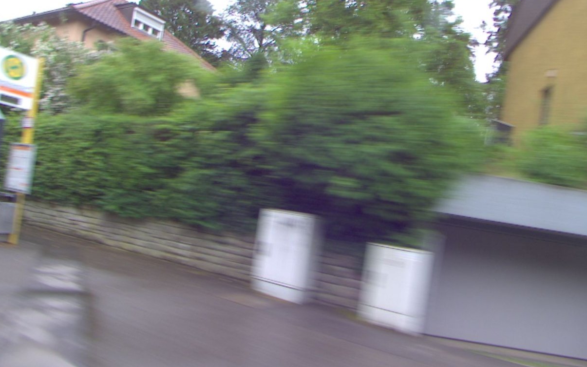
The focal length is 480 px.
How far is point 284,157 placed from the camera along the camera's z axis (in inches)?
280

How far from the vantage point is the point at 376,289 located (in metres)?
6.37

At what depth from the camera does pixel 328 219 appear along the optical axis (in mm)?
7293

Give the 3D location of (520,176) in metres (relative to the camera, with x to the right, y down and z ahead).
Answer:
(4.33, -0.12, 9.02)

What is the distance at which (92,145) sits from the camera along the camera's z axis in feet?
36.0

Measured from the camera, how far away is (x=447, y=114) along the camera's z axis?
640 cm

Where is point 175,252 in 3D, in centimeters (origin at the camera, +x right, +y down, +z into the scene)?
(-230, 130, 937)

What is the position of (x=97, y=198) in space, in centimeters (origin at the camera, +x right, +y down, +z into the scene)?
(-441, 34, 1097)

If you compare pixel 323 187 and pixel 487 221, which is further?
pixel 487 221

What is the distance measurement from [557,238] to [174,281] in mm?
7108

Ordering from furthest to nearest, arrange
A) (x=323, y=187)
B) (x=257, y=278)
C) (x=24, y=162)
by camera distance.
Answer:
(x=24, y=162) → (x=257, y=278) → (x=323, y=187)

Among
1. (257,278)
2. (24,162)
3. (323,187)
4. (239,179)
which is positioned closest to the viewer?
(323,187)

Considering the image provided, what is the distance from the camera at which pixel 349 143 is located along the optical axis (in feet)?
21.0

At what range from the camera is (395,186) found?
20.3 feet

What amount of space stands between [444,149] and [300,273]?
8.76ft

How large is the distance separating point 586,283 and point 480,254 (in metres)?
2.18

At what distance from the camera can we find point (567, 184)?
26.4ft

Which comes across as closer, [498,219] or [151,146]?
[498,219]

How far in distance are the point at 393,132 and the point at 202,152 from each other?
13.0 feet

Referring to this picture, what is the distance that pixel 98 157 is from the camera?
1071cm

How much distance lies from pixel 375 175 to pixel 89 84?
8.36 m

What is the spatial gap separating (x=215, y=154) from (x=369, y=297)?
3.64 meters

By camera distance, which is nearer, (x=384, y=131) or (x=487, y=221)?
(x=384, y=131)
